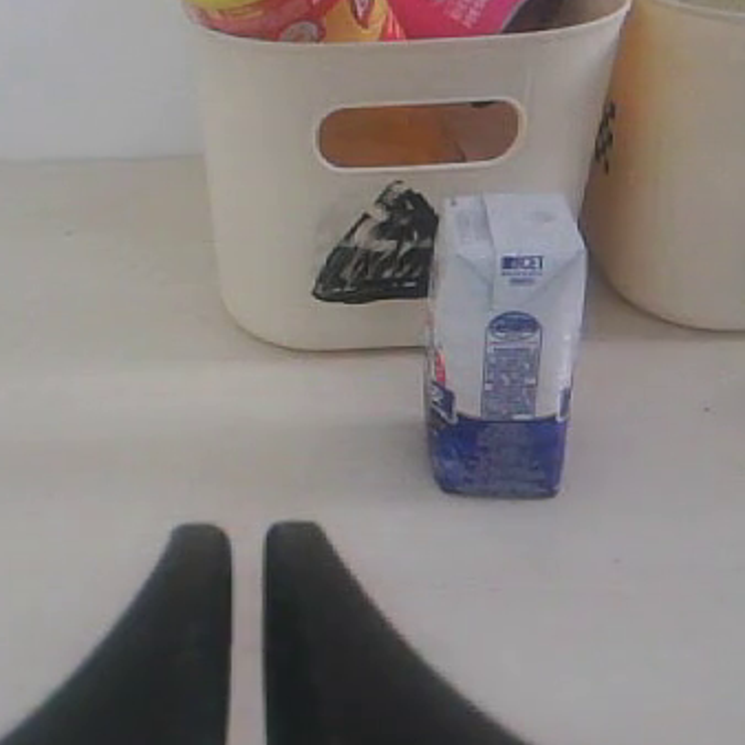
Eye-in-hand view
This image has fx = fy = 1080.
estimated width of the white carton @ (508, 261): 1.9 inches.
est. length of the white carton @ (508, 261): 4.3 inches.
